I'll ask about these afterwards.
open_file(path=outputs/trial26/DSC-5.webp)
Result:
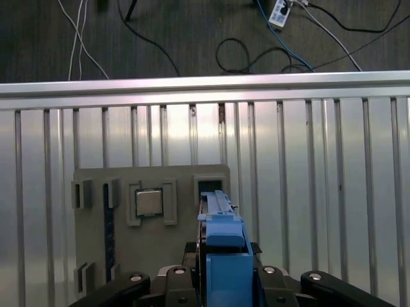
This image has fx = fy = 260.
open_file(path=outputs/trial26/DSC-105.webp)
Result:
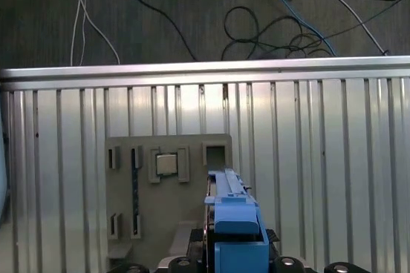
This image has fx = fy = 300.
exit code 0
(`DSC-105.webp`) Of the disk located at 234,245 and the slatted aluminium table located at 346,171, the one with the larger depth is the slatted aluminium table.
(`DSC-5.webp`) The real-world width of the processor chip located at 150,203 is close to 33 mm.
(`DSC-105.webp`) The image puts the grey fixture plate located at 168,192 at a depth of 481 mm.
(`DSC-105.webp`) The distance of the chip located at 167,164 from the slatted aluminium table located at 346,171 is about 300 mm.
